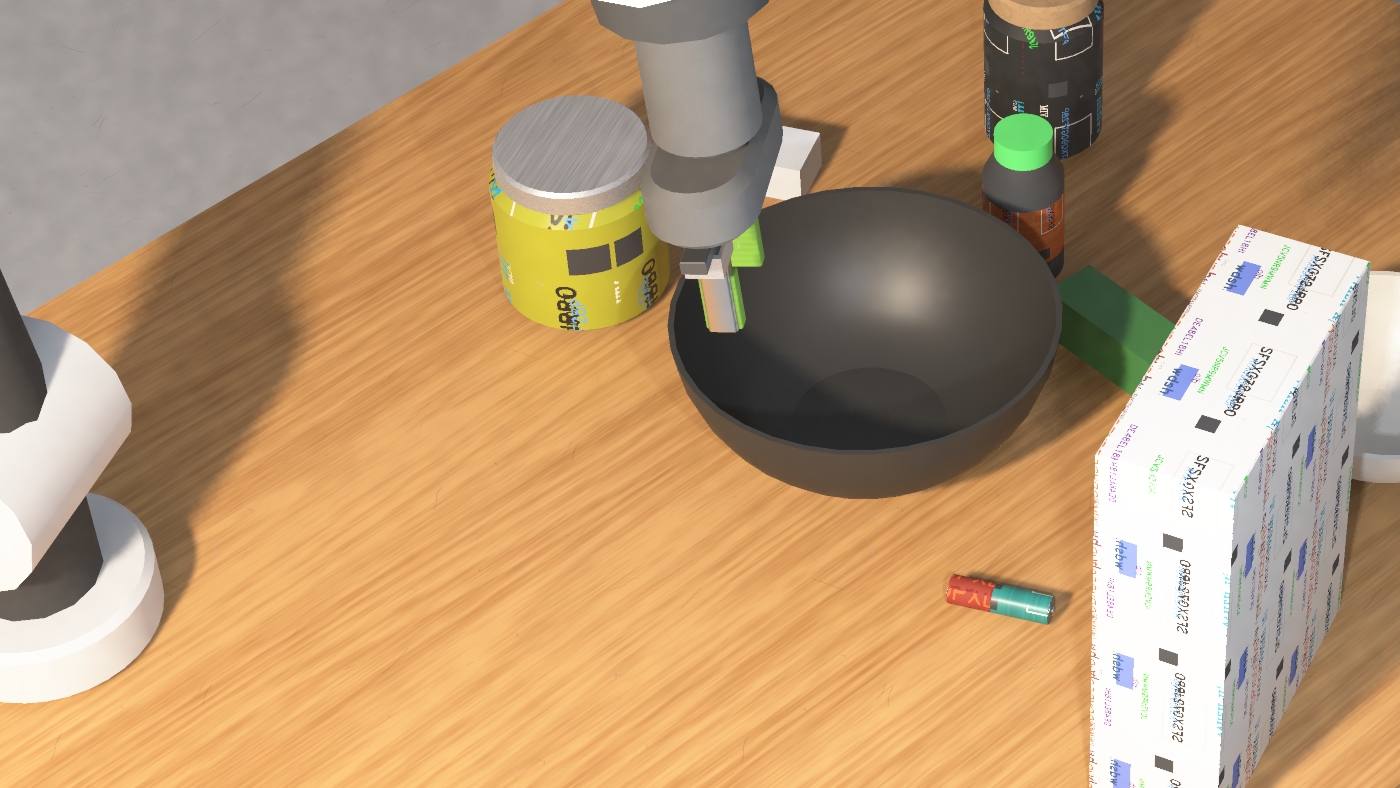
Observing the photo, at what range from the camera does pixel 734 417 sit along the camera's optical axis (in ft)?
5.730

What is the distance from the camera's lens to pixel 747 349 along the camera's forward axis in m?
1.777

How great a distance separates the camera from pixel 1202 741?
4.976 ft

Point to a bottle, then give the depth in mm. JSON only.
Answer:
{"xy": [1027, 185], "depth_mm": 1786}

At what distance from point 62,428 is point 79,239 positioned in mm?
1572

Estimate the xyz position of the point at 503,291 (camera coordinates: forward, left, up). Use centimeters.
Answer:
(185.6, 10.4, 5.4)

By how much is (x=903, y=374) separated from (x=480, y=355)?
221 mm

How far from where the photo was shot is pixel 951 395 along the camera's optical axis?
1.769 m

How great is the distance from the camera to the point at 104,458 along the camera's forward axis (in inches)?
64.44

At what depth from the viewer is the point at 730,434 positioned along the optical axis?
1.675 m

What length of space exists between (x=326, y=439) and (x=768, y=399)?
226mm

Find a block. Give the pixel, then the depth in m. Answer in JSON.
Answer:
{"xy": [1110, 327], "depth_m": 1.761}

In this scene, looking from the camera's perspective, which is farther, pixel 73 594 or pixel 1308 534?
pixel 73 594

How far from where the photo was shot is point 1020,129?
1.787 metres

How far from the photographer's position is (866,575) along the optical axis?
5.549 ft

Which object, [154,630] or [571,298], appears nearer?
[154,630]

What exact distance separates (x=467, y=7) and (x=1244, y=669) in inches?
77.11

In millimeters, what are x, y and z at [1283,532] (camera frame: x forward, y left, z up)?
(1503, -250, -59)
